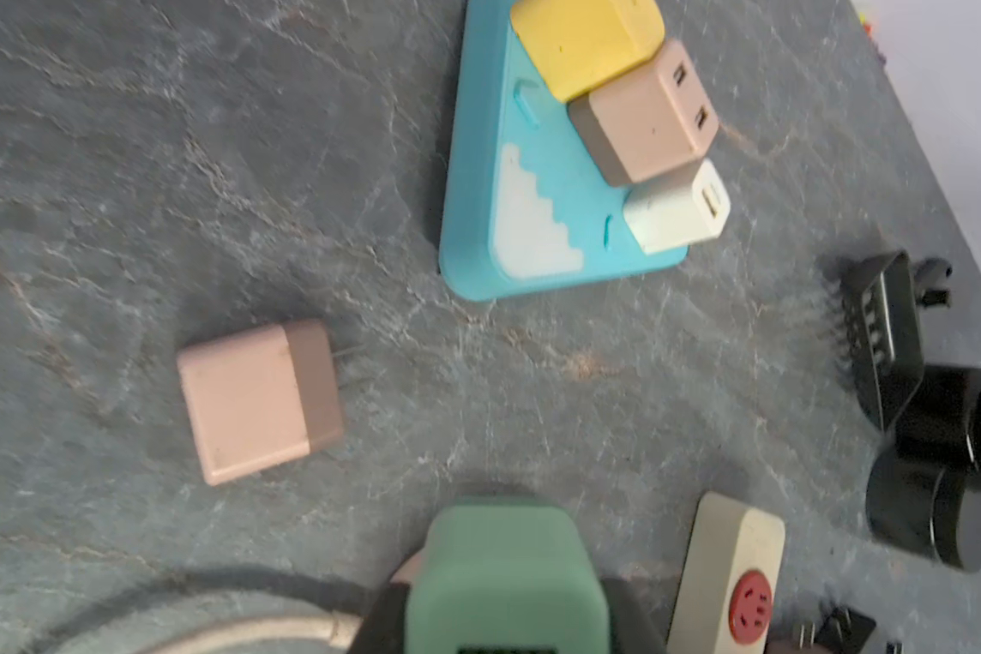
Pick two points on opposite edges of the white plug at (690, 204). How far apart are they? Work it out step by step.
Physical span ≈ 4.2 cm
Edge pixels: (631, 230), (726, 190)
Apparent span = sqrt((726 - 631)^2 + (230 - 190)^2) = 103 px
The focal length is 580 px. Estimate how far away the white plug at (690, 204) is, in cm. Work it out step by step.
Distance from the camera = focal length * physical span / apparent span = 580 * 4.2 / 103 = 23.7 cm
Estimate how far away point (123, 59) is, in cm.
18.7
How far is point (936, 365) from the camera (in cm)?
47.5
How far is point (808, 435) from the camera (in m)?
0.400
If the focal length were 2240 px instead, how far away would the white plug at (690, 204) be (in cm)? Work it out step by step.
Distance from the camera = focal length * physical span / apparent span = 2240 * 4.2 / 103 = 91.3 cm
